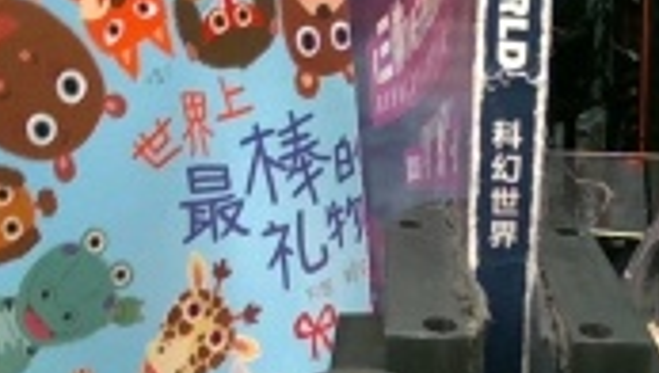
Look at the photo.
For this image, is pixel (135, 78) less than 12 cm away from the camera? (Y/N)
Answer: N
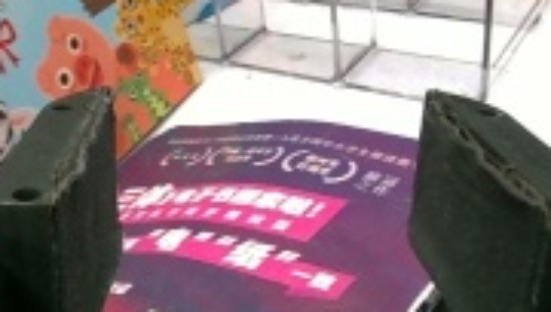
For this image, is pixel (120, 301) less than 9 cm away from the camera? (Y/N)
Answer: N
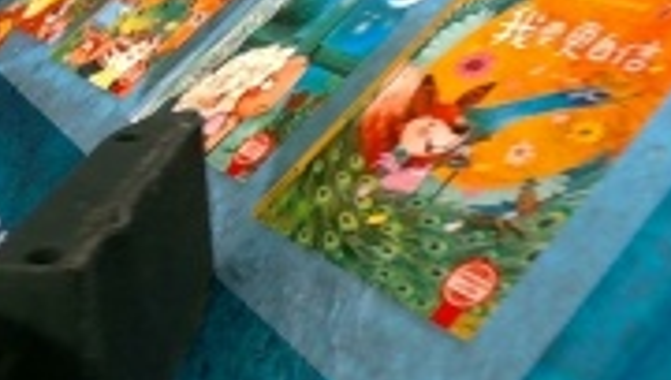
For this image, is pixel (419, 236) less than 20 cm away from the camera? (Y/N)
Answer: Y
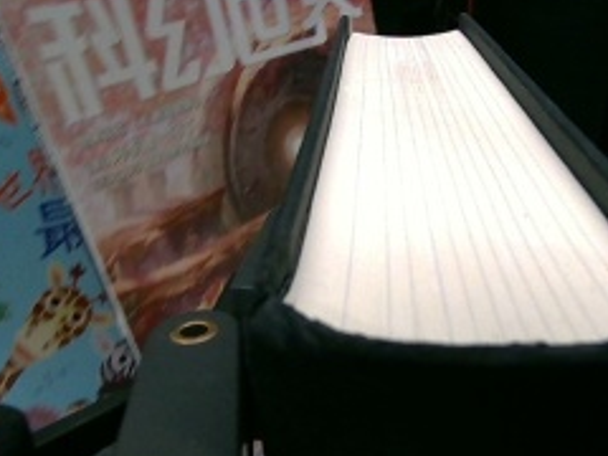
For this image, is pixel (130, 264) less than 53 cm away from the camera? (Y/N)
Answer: Y
